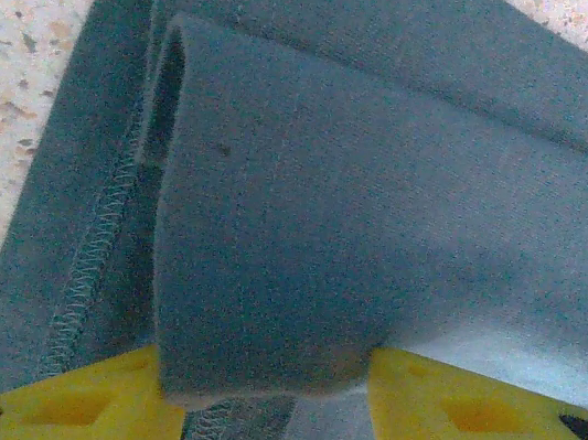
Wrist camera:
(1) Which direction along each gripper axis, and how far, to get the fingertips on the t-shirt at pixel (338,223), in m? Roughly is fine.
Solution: 0.01m to the right; 0.03m up; 0.00m forward
